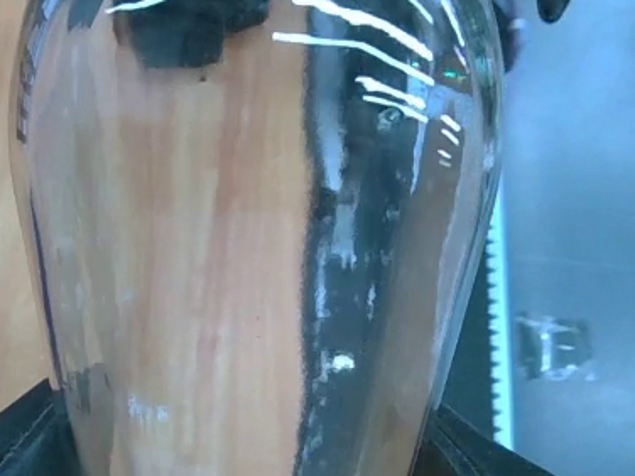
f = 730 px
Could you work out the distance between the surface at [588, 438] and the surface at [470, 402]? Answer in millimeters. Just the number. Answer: 88
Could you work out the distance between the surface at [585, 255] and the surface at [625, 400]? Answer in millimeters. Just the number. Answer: 107
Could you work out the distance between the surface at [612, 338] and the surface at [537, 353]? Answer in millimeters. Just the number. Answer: 62
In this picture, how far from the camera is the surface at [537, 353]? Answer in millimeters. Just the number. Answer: 507
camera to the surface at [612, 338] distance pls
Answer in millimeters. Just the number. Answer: 529
